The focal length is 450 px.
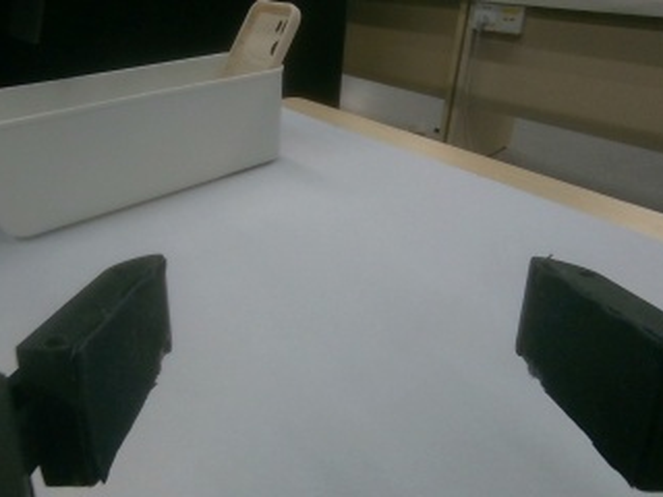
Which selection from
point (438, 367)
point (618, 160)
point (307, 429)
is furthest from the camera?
point (618, 160)

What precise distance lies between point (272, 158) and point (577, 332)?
399mm

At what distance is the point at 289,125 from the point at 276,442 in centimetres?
42.3

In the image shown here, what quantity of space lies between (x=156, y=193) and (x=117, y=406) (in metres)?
0.346

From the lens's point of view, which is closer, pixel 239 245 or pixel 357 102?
pixel 239 245

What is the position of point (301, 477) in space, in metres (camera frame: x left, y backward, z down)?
(0.013, -0.197, 0.101)

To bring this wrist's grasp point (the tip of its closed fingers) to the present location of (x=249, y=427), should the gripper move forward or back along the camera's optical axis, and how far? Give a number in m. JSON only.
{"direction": "forward", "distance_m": 0.103}

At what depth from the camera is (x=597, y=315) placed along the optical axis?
0.268ft

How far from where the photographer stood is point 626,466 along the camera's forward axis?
7.8cm

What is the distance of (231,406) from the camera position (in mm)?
224

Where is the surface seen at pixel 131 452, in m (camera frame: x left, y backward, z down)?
(0.093, -0.202, 0.095)

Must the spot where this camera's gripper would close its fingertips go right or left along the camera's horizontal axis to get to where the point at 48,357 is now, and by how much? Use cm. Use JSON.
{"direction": "left", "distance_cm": 3.9}

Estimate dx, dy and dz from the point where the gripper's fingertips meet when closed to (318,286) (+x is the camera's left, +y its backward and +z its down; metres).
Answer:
(0.011, -0.192, 0.019)

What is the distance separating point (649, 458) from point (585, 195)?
44.6 cm

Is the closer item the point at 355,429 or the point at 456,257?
the point at 355,429

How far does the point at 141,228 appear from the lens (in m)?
0.356

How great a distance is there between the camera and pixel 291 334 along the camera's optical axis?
0.268 meters

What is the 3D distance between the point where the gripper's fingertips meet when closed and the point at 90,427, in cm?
6.5

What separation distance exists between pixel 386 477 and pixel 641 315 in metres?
0.153

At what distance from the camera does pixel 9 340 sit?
252mm

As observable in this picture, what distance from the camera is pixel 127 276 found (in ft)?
0.261

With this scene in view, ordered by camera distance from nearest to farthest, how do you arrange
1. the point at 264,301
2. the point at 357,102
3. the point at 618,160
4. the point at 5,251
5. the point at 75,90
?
1. the point at 264,301
2. the point at 5,251
3. the point at 75,90
4. the point at 618,160
5. the point at 357,102

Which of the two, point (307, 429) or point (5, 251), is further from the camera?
point (5, 251)

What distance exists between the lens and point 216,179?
430 millimetres

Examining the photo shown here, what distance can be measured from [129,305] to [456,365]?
21.4 centimetres

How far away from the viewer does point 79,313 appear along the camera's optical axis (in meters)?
0.067

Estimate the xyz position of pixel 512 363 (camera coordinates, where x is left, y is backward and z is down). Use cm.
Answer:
(-10.0, -25.5, 6.4)
